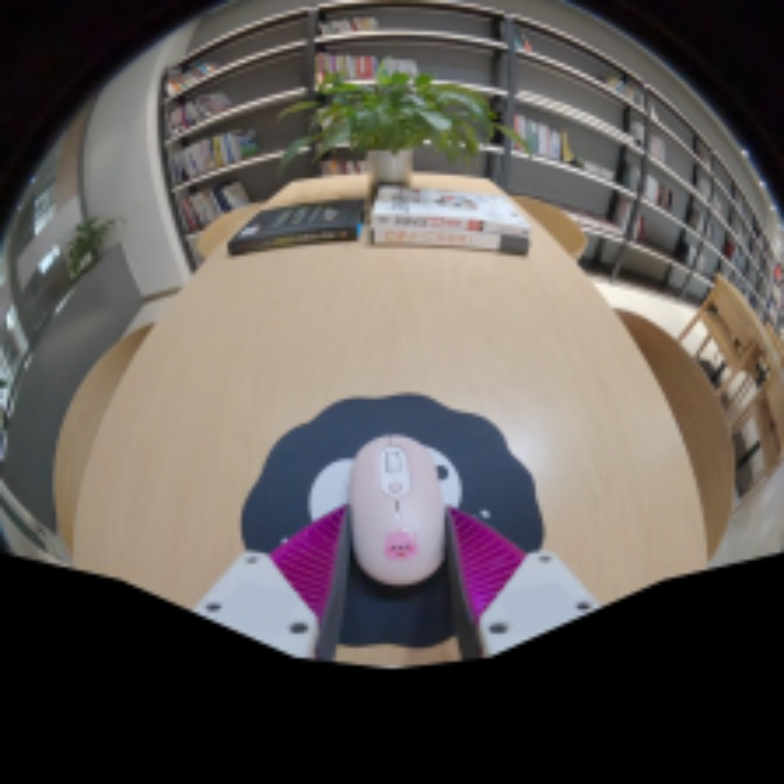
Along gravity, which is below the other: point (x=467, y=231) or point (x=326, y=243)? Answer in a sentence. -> It's point (x=326, y=243).
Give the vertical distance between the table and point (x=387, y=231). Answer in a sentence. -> Its height is 2.6 cm.
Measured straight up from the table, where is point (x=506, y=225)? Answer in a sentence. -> It's 5.0 cm up.
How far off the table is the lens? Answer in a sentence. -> The camera is at 21.5 cm.
